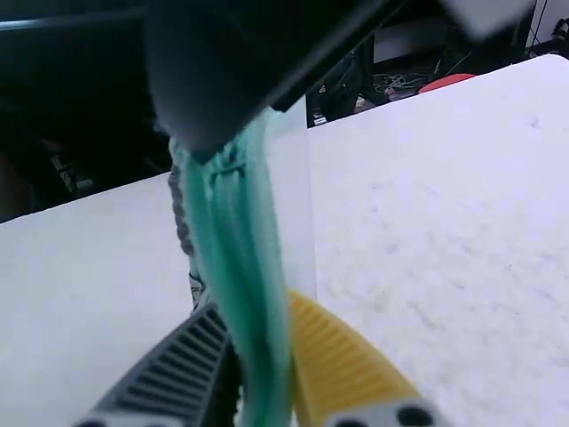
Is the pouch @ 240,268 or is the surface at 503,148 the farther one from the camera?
The surface at 503,148.
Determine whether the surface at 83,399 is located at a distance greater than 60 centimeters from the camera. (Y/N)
N
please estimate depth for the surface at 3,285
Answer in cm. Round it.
Around 38 centimeters.
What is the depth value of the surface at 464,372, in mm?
The camera is 267 millimeters from the surface at 464,372.
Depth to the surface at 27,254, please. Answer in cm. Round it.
It's roughly 41 centimeters from the lens.
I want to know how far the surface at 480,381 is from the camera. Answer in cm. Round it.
That's 26 centimeters.
